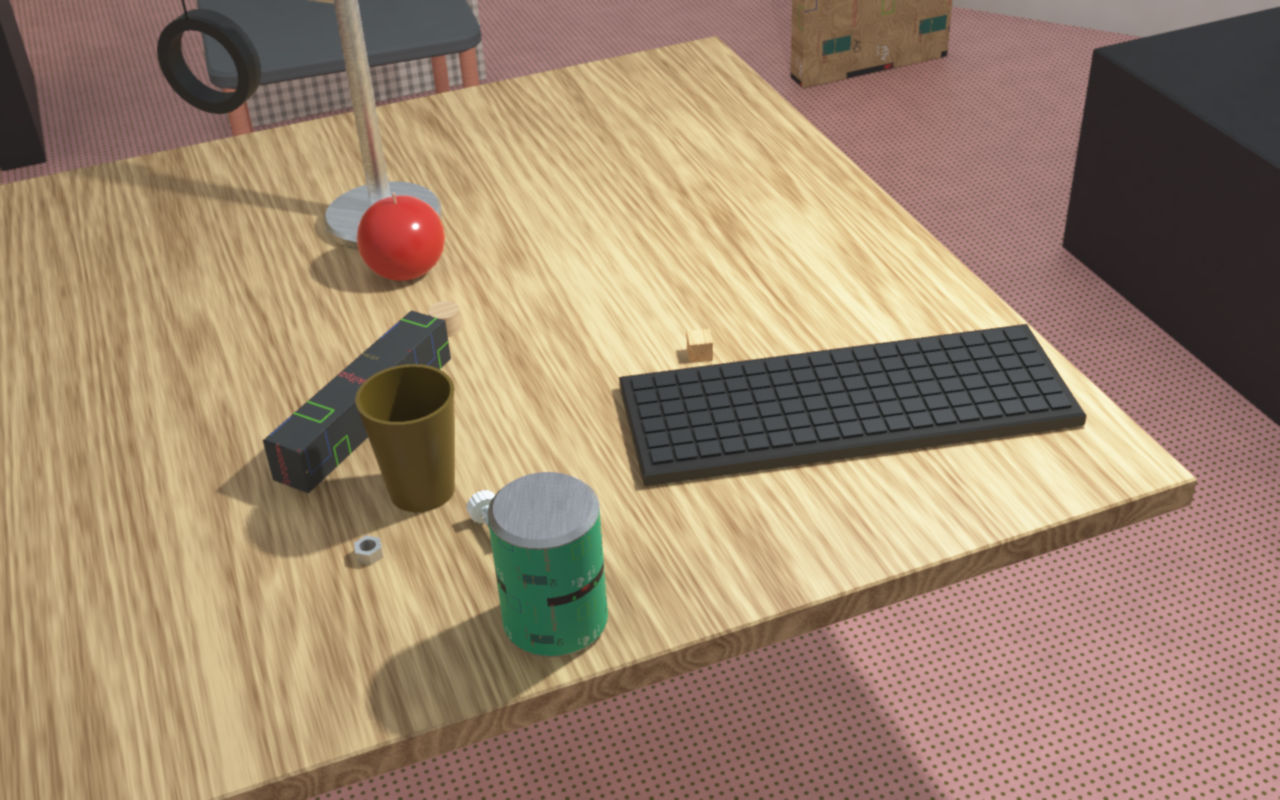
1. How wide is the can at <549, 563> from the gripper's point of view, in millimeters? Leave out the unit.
72
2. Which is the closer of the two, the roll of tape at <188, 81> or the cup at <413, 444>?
cup
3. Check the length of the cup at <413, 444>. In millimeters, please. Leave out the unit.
111
